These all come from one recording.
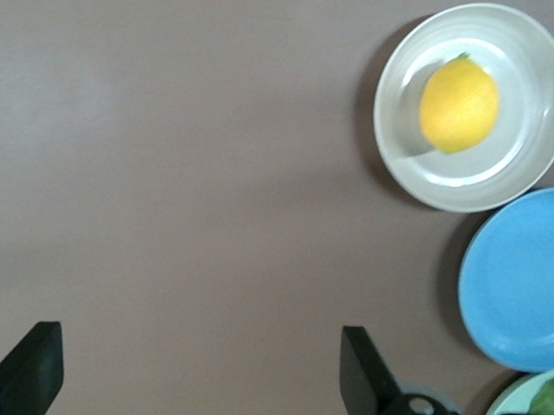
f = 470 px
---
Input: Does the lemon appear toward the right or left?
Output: right
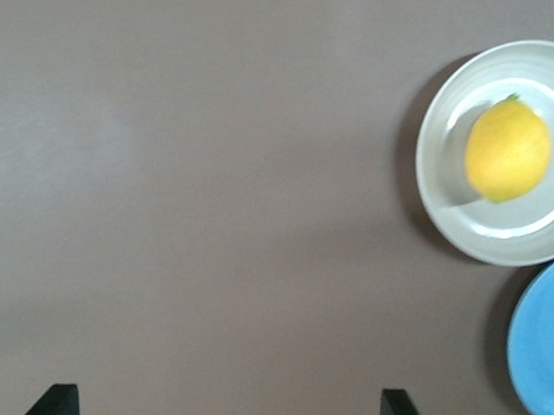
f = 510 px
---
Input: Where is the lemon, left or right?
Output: right
